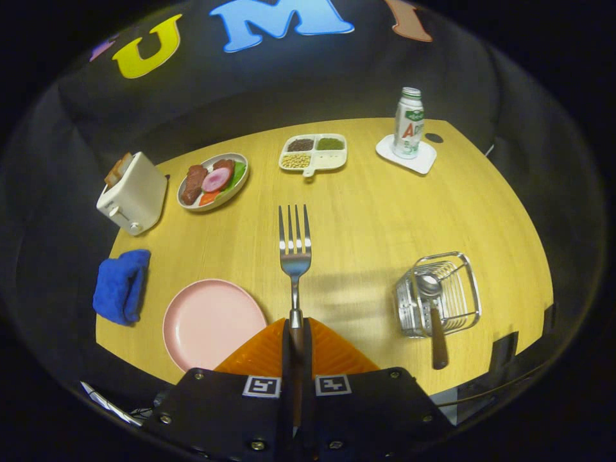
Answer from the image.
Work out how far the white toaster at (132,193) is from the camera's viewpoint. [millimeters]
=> 334mm from the camera.
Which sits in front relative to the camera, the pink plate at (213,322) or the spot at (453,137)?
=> It's the pink plate at (213,322).
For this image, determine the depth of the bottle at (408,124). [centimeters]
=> That's 33.8cm.
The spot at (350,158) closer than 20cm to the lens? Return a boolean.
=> false
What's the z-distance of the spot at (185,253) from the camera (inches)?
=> Depth: 14.6in.
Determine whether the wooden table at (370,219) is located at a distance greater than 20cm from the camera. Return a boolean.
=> true
